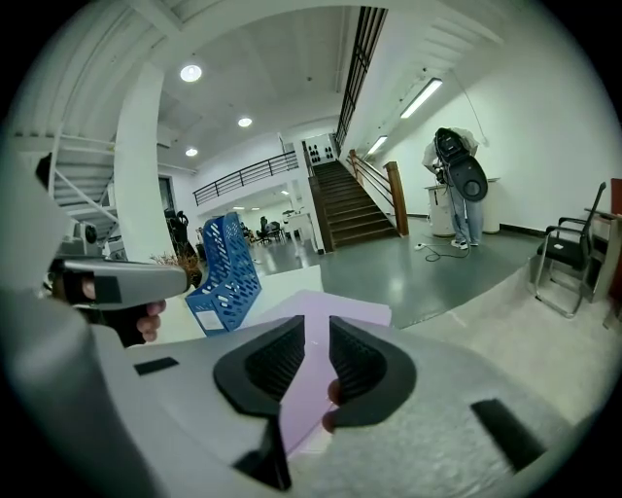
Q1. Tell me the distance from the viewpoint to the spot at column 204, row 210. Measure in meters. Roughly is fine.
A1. 6.35 meters

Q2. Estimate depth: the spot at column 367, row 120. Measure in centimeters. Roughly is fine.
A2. 251 centimeters

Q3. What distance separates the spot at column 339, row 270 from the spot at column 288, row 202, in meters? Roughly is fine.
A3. 6.49 meters

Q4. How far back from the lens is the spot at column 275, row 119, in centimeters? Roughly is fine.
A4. 503 centimeters

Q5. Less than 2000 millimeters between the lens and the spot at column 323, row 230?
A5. nope

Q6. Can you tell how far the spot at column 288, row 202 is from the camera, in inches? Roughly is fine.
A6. 293 inches

